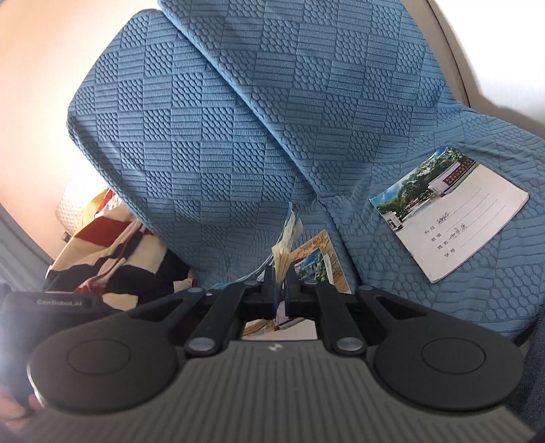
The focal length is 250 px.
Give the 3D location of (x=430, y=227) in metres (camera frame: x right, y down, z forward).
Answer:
(0.199, 0.022, 0.279)

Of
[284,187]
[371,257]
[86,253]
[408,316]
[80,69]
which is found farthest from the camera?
[80,69]

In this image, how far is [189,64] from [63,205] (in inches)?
84.80

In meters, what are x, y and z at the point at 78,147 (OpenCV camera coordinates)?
(-0.443, -0.142, 0.427)

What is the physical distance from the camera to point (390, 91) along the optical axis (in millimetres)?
385

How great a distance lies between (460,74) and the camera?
407 mm

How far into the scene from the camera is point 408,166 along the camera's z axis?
1.246 feet

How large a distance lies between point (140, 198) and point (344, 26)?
528 millimetres

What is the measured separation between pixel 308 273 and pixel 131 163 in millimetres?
415

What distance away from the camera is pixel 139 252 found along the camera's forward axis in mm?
524

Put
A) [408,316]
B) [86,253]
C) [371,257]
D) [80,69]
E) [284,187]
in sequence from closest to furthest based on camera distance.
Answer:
1. [408,316]
2. [371,257]
3. [284,187]
4. [86,253]
5. [80,69]

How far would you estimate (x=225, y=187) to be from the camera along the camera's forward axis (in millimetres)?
490

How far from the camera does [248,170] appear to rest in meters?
0.467

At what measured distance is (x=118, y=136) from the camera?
431 millimetres

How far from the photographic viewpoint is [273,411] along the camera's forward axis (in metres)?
0.035

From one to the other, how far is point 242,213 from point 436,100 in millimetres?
463

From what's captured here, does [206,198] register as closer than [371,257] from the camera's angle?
No

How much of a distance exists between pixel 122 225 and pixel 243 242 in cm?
35.7

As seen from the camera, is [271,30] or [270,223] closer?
[271,30]

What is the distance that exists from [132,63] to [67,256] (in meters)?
0.549

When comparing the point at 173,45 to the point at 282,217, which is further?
the point at 282,217

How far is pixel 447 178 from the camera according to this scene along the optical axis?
30.5 centimetres

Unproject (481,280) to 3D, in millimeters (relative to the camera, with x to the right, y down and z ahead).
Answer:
(213, 73, 188)
